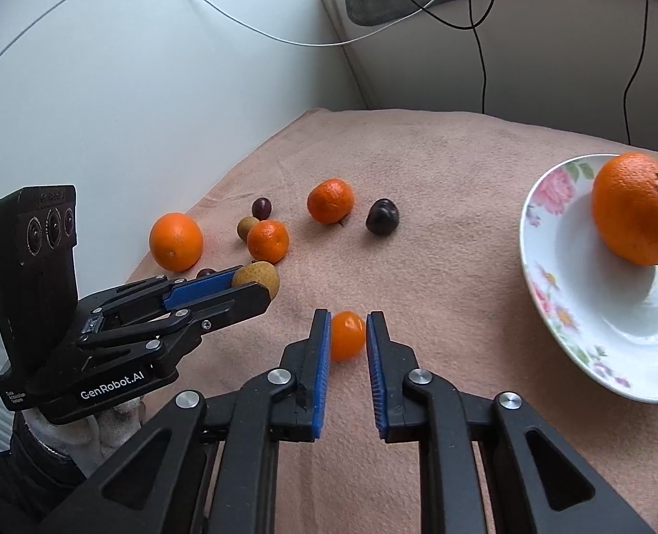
Question: Please compute the straight-line distance between the kumquat at <346, 334> and the spot at <138, 53>. Answer in m.
Answer: 0.395 meters.

Question: Find the depth of the kumquat at <346, 334>. Answer in m.
Answer: 0.163 meters.

Question: How far is the spot at <276, 224> from the spot at <558, 144> (m)?
Answer: 0.274 meters.

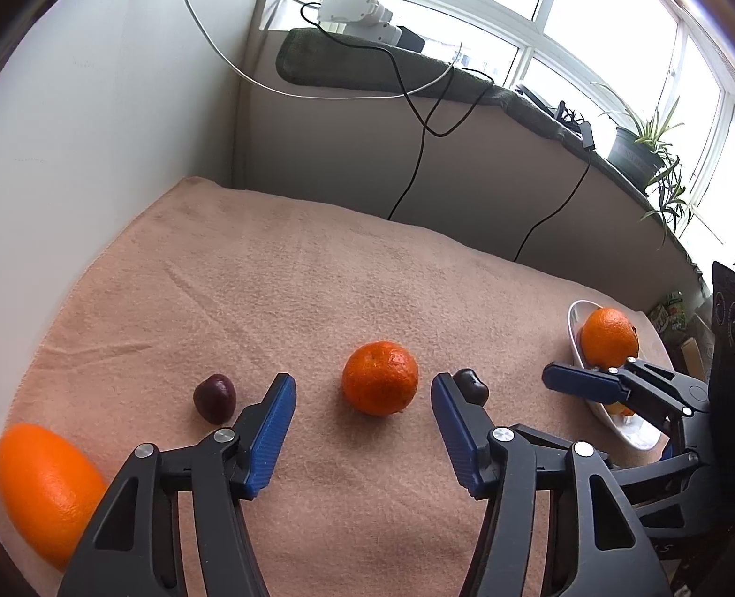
Question: Please compute the straight-line distance between the mandarin at <381, 378> and the spot at <344, 521>. Answer in m.
Answer: 0.073 meters.

Question: Find the depth of the mandarin at <381, 378>. Answer in m.
Answer: 0.134 meters.

Question: How far is the spot at <528, 298> from the spot at <399, 145> (m)?
Answer: 0.256 meters.

